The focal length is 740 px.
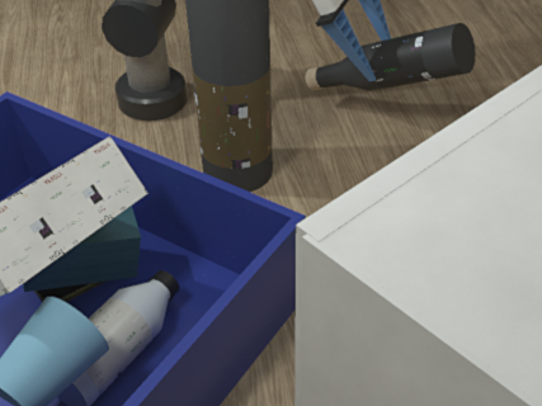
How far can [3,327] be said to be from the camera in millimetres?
753

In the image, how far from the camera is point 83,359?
0.608m

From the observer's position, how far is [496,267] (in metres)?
0.355

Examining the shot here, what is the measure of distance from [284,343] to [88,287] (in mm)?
218

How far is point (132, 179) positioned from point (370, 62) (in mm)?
374

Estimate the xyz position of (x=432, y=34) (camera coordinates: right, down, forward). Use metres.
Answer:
(0.190, -0.198, 0.863)

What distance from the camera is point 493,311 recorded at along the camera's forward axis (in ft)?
1.096

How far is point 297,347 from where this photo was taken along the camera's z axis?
1.460 ft

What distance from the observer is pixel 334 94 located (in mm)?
1063

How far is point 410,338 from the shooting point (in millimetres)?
341

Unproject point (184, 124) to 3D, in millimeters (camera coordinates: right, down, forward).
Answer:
(-118, -107, 1012)

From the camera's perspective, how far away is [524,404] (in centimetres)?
29.9

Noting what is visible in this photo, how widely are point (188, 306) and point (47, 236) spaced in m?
0.202

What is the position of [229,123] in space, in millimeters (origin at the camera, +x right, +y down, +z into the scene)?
(-47, -89, 834)

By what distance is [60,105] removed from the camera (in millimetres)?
1050
